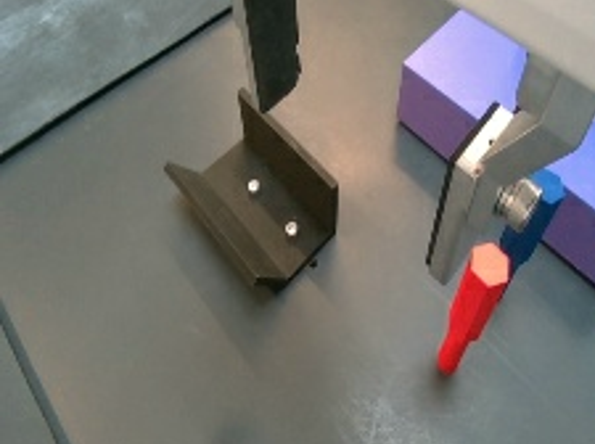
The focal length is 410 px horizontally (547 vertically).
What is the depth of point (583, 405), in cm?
29.5
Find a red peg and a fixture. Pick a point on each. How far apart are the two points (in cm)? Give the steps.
Red peg: pixel (472, 310), depth ~ 24.2 cm
Fixture: pixel (260, 199), depth ~ 36.8 cm
Offset across the image ~ 15.8 cm
Depth offset = 36.8 - 24.2 = 12.6 cm
Total distance = sqrt(offset across the image**2 + depth offset**2) = sqrt(15.8**2 + 12.6**2) = 20.2 cm
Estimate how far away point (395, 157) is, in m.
0.399
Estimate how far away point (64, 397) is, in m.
0.295
